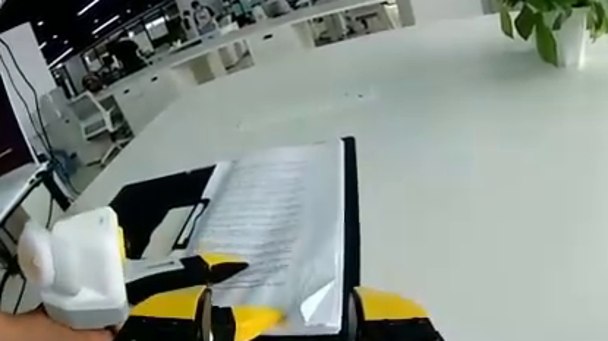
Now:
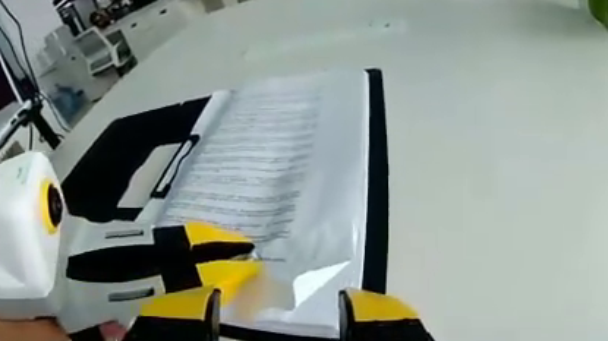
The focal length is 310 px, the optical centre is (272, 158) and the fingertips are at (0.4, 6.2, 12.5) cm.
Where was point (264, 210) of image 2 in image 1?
[268, 252]
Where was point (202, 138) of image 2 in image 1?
[213, 201]
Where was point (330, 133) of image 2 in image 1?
[315, 194]
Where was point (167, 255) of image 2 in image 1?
[194, 277]
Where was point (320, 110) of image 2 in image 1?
[306, 175]
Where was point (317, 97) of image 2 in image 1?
[304, 165]
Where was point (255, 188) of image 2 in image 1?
[260, 238]
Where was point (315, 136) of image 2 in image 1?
[304, 197]
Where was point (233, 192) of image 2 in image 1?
[243, 242]
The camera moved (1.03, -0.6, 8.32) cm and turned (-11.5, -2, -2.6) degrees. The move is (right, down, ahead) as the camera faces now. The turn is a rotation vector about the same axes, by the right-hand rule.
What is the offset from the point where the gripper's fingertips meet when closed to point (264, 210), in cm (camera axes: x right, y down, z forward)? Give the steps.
Same point in image 1: (268, 252)
Lens distortion: too large to triangulate
Depth by eye ≈ 23.5 cm
Right of the camera = (x - centre x) · depth / focal length = (264 - 272) · 23.5 / 310 = -0.6 cm
Down from the camera = (y - centre y) · depth / focal length = (210 - 158) · 23.5 / 310 = 3.9 cm
From the fingertips = (right, down, depth) - fingertips = (-0.6, 3.9, 23.5) - (0.4, 6.2, 12.5) = (-1.0, -2.3, 11.0) cm
Between the fingers? no
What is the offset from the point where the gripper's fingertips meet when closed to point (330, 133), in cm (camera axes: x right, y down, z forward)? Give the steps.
Same point in image 1: (315, 194)
Lens distortion: small
Without the rotation = (315, 194) rotated by (11.5, 2, 2.6) degrees = (326, 134)
Disparity in x = 326 - 330 = -4 px, too small to triangulate
Depth by eye ≈ 28.4 cm
Right of the camera = (x - centre x) · depth / focal length = (330 - 272) · 28.4 / 310 = 5.3 cm
Down from the camera = (y - centre y) · depth / focal length = (133 - 158) · 28.4 / 310 = -2.3 cm
From the fingertips = (right, down, depth) - fingertips = (5.3, -2.3, 28.4) - (0.4, 6.2, 12.5) = (4.9, -8.5, 15.9) cm
Between the fingers? no
